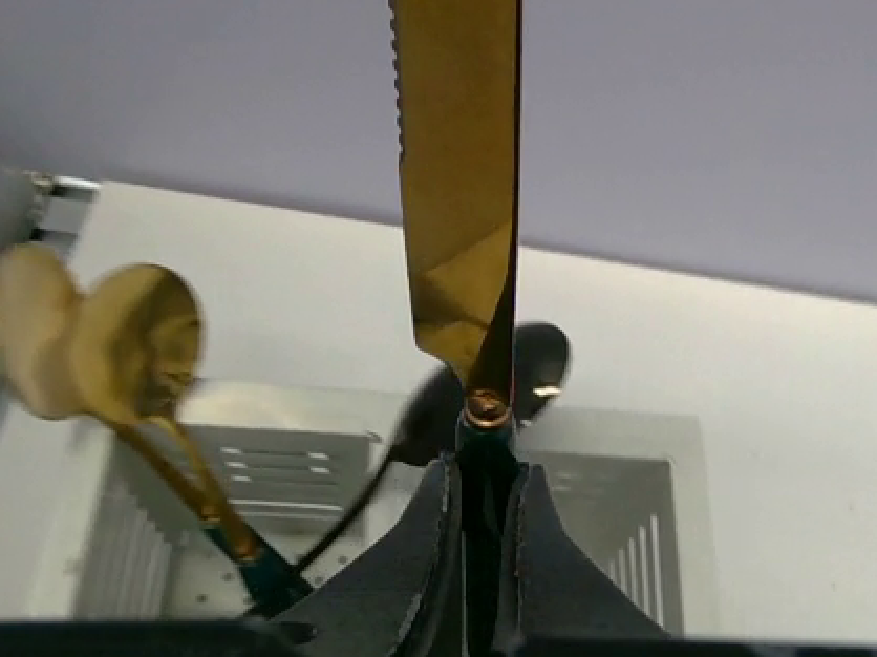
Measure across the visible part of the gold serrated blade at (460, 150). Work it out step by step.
True size ≈ 1.4 cm
Edges: (401, 150), (517, 150)
Apparent size = 517 − 401 = 116 px
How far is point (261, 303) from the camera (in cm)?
40.6
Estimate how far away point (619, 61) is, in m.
0.35
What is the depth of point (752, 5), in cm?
32.0
